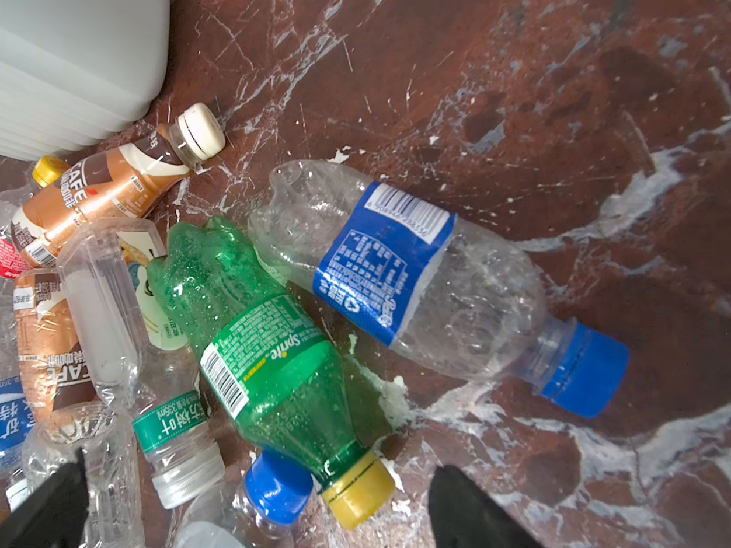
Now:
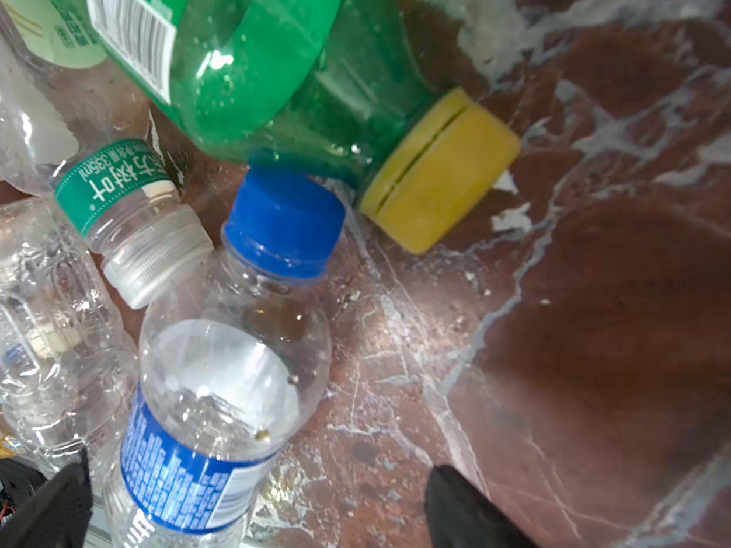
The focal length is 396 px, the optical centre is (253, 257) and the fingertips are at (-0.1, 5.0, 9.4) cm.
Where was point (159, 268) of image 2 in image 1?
[193, 487]
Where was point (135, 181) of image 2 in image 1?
[188, 423]
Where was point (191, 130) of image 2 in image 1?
[241, 431]
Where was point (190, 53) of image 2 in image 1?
[251, 407]
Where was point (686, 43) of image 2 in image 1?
[471, 445]
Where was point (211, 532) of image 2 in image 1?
out of view
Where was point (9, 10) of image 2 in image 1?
[143, 317]
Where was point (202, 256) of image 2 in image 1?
[219, 480]
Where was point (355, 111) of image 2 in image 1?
[325, 447]
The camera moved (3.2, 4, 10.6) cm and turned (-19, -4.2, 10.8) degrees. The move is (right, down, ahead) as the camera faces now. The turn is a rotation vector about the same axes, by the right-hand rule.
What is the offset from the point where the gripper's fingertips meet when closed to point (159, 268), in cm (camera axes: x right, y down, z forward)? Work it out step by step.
Match in image 1: (193, 487)
Lens distortion: small
Without the rotation = (193, 487) rotated by (19, 4.2, -10.8) degrees = (255, 338)
Parallax in x = 255 - 159 = 96 px
Pixels from centre = 255 - 253 = 2 px
Depth = (focal length * move right - pixels from centre * move ahead) / parallax = (396 * 3.2 - 2 * 10.6) / 96 = (1267.2 - 21.2) / 96 = 1246 / 96 = 13.0 cm
Right of the camera = (x - centre x) * depth / focal length = (159 - 253) * 13.0 / 396 = -3.1 cm
Down from the camera = (y - centre y) * depth / focal length = (268 - 257) * 13.0 / 396 = 0.4 cm
Offset = (right, down, depth) - fingertips = (-3.1, 0.4, 13.0) - (-0.1, 5.0, 9.4) = (-3.0, -4.6, 3.6) cm
Would the fingertips close on that exact spot? no
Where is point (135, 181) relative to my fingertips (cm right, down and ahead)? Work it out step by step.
Match in image 1: (188, 423)
Lens distortion: small, but non-square pixels can throw off triangulation
Depth by eye ~ 13.9 cm
Right of the camera ~ -4.2 cm
Down from the camera ~ -2.5 cm
Offset = (right, down, depth) - fingertips = (-4.2, -2.5, 13.9) - (-0.1, 5.0, 9.4) = (-4.1, -7.5, 4.5) cm
Would the fingertips close on that exact spot? no
